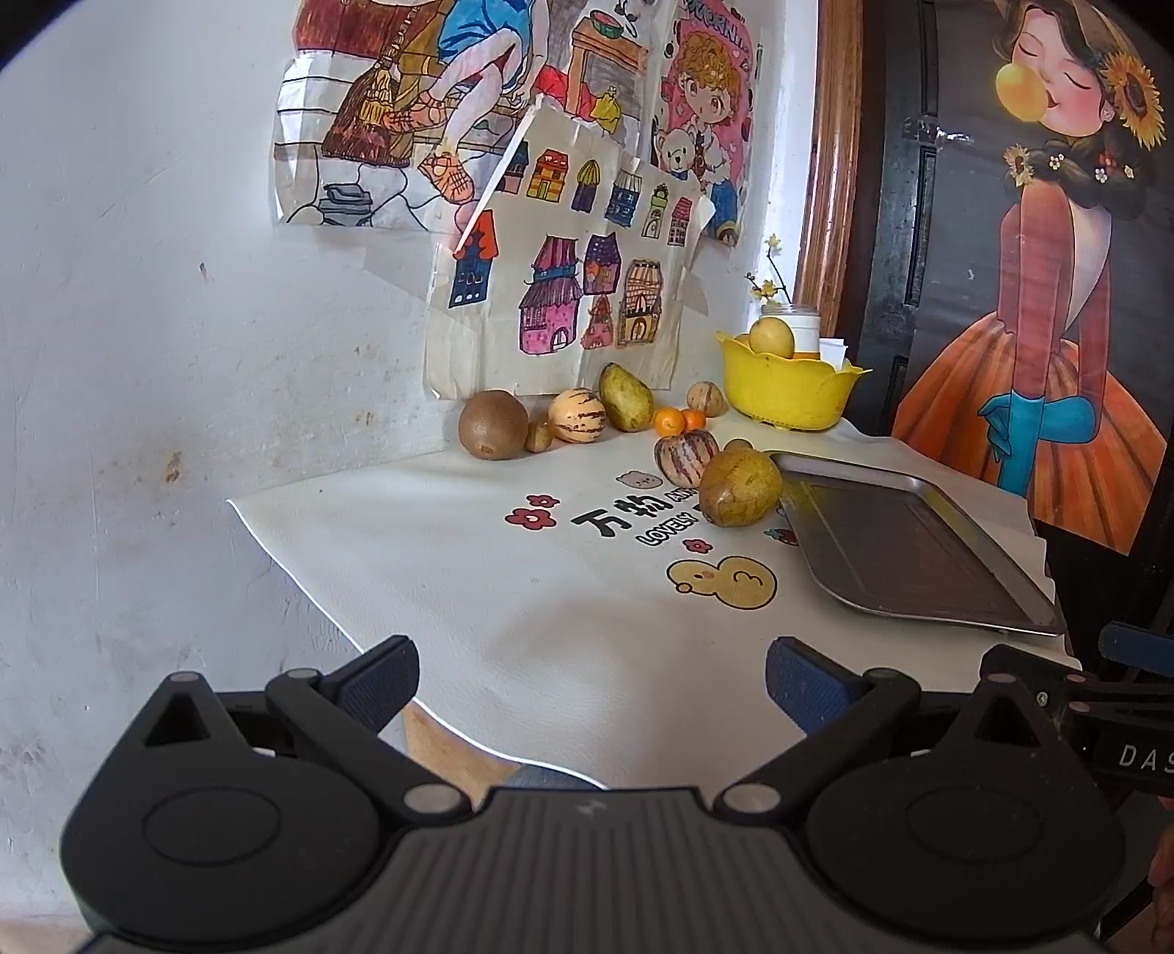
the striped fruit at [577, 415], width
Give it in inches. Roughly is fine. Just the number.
2
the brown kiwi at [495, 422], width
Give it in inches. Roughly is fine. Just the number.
2
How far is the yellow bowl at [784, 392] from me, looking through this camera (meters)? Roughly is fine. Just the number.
0.63
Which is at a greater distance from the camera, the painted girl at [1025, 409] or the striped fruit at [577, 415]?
painted girl
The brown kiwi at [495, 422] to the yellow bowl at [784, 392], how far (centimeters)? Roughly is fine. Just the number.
39
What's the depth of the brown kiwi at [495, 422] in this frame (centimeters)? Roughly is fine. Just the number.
41
